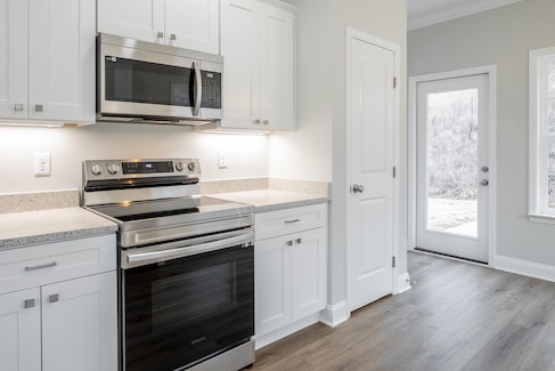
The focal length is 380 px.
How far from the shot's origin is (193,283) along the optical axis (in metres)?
1.98

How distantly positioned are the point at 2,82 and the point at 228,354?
1.81m

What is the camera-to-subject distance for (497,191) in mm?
4136

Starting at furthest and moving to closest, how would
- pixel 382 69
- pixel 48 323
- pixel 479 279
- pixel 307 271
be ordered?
pixel 479 279
pixel 382 69
pixel 307 271
pixel 48 323

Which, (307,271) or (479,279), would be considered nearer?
(307,271)

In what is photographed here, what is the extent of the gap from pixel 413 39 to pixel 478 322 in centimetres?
328

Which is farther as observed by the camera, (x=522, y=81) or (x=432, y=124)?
(x=432, y=124)

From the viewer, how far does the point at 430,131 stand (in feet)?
15.2

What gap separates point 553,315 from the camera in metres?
3.12

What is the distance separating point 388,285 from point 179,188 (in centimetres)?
201

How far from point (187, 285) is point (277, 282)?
72cm

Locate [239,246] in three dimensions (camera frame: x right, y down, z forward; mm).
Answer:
(-221, 345, 2205)

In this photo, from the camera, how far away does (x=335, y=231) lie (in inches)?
113

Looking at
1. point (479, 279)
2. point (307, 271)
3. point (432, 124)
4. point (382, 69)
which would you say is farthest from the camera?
point (432, 124)

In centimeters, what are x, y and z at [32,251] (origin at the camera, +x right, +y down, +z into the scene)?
(-100, 27, 152)

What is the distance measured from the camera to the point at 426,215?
15.5 feet

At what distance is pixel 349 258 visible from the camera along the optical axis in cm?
299

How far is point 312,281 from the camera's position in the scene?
2.74 meters

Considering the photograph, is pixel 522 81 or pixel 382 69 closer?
pixel 382 69

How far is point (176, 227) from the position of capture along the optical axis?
6.18ft

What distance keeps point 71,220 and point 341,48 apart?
2144 mm

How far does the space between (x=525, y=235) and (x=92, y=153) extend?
13.3ft

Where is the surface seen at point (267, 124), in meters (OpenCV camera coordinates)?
(-0.08, -0.45, 2.80)
